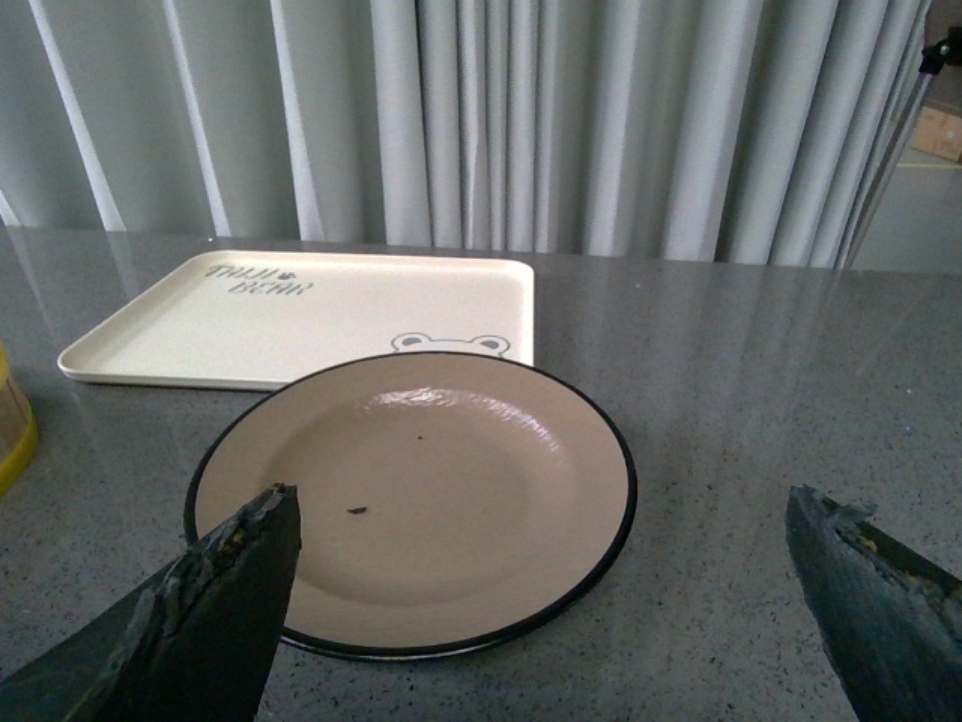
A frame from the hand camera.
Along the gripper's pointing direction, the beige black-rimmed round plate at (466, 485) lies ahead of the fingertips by 7 in.
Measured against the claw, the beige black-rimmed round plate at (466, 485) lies left.
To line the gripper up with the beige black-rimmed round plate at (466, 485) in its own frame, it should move 1 in left and 6 in down.
